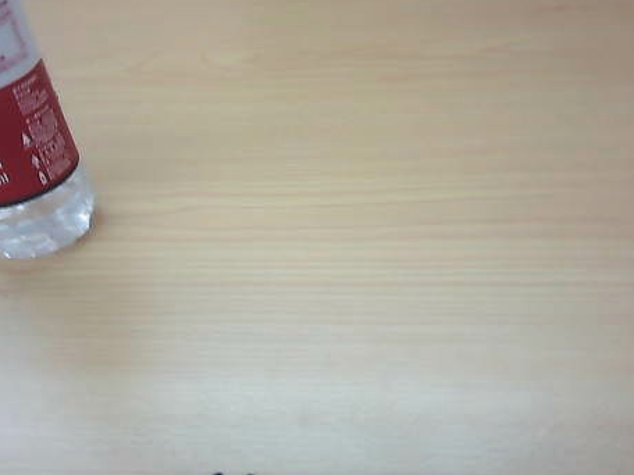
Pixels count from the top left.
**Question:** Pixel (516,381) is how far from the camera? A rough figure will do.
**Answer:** ~0.24 meters

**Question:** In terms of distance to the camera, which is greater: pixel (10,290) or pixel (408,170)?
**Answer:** pixel (408,170)

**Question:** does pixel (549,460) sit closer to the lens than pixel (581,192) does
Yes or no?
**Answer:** yes

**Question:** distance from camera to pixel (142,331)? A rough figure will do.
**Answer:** ~0.27 meters

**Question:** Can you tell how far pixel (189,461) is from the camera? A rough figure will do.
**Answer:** ~0.22 meters

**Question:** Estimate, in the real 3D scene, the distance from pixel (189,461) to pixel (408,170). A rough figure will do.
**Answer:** ~0.21 meters

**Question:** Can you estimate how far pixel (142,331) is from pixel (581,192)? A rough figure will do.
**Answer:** ~0.23 meters

